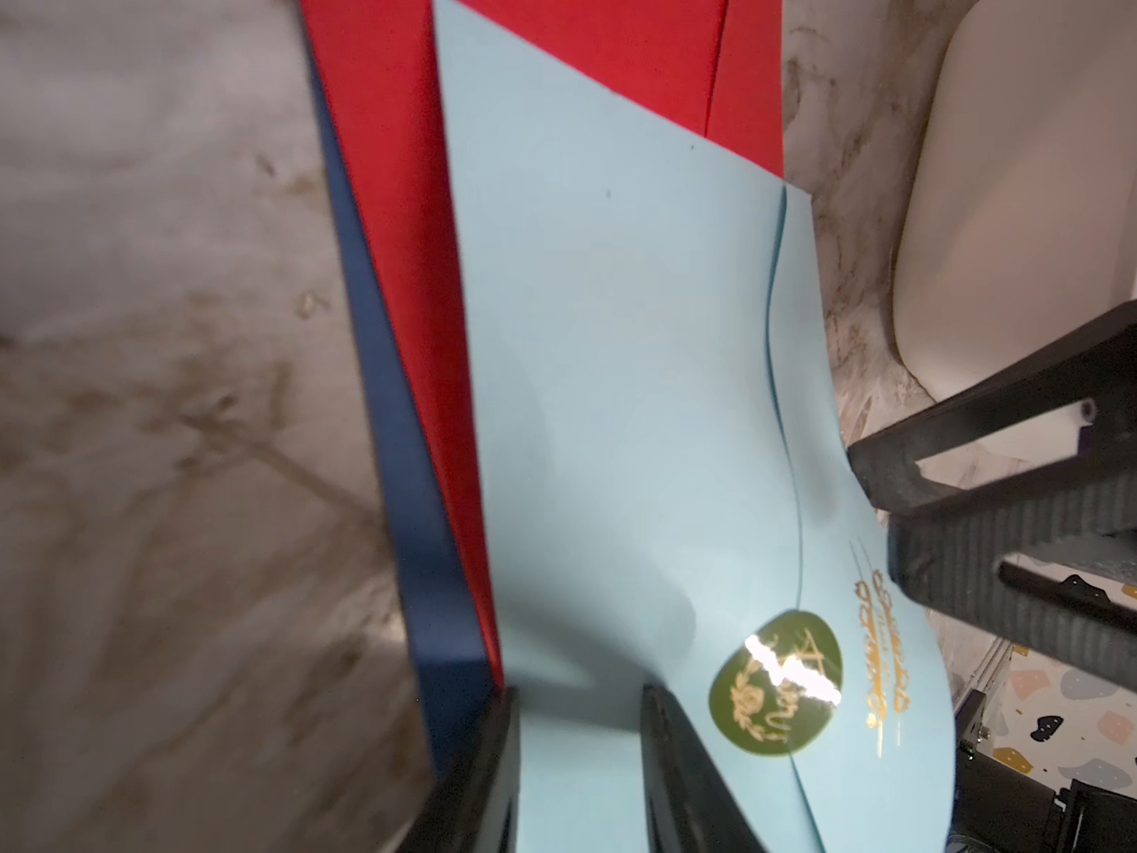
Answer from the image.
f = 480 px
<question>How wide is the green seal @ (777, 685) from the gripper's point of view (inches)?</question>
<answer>It measures about 1.2 inches.</answer>
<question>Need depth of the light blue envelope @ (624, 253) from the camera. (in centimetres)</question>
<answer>Looks like 8.8 centimetres.</answer>
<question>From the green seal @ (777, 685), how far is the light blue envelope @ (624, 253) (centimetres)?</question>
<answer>It comes to 8.3 centimetres.</answer>
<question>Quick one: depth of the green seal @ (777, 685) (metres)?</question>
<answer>The green seal @ (777, 685) sits about 0.093 metres away.</answer>
